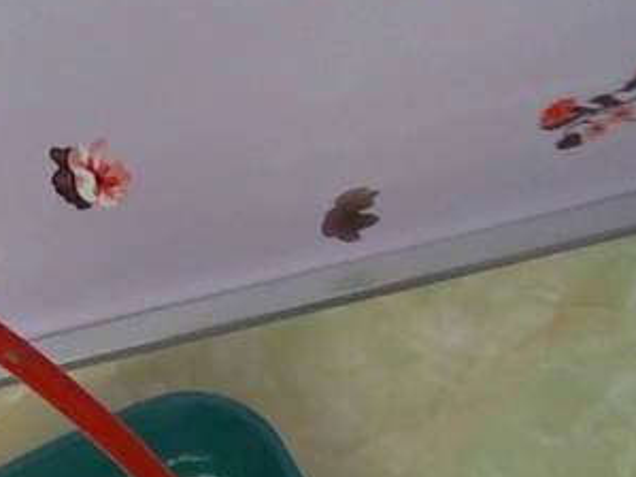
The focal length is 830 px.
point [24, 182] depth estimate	0.395 meters
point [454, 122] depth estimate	0.438 meters
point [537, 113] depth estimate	0.447 meters
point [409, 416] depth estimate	0.413 meters
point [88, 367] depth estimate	0.447 meters
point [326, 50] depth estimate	0.386 meters
